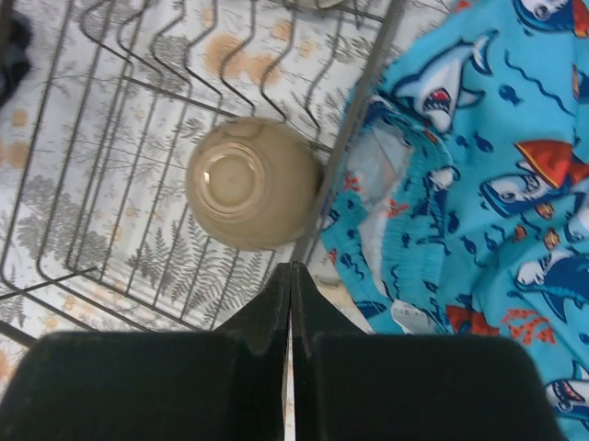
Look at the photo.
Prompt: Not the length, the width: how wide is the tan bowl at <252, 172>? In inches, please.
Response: Width-wise, the tan bowl at <252, 172> comes in at 3.6 in.

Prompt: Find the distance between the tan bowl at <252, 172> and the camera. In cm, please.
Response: The distance between the lens and the tan bowl at <252, 172> is 24.7 cm.

